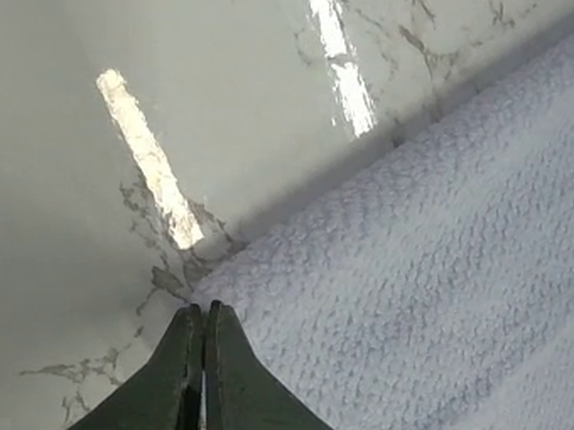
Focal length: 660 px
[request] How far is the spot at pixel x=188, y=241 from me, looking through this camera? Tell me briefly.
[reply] About 15.8 centimeters.
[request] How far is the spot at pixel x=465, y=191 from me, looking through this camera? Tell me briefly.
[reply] About 19.8 centimeters.
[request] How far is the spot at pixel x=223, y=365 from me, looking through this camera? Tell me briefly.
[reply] About 10.2 centimeters.
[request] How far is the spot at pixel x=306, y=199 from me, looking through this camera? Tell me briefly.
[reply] About 17.6 centimeters.
